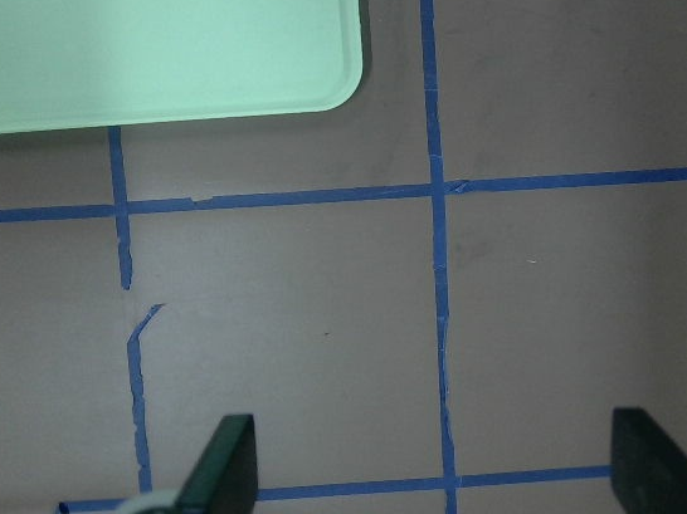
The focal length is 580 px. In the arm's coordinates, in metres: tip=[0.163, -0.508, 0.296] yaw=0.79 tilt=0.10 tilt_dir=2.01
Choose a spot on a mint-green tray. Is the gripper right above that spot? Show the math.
Mint-green tray: at (125, 16)
Where the gripper would land: (393, 282)
Offset right in the picture ≈ -0.196 m
Offset up in the picture ≈ 0.205 m
Picture right, in the arm's axes = (cos(yaw), sin(yaw)) = (cos(0.79), sin(0.79)) = (0.704, 0.710)
Picture up, in the arm's axes = (-sin(yaw), cos(yaw)) = (-0.710, 0.704)
Move = offset right · picture right + offset up · picture up = -0.196 · (0.704, 0.710) + 0.205 · (-0.710, 0.704) = (-0.284, 0.005) m
New position = tip + move = (0.163, -0.508) + (-0.284, 0.005) = (-0.121, -0.503) m
Length of the move = √((-0.284)² + 0.005²) = 0.284 m
Lined up (within 0.02 m)? 0.284 ≥ 0.02, so no
